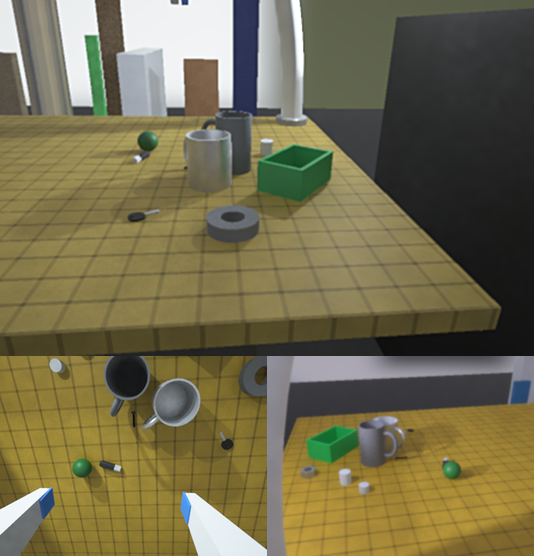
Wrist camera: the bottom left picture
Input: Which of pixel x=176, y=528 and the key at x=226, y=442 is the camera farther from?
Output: Pixel x=176, y=528 is the more distant one.
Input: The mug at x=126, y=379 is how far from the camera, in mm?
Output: That's 343 millimetres.
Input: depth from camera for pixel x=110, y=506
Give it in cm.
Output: 45 centimetres from the camera.
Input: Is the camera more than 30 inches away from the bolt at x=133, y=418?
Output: no
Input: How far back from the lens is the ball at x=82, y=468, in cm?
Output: Close to 37 centimetres.
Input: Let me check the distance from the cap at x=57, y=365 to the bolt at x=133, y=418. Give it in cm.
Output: Around 17 centimetres, point to point.
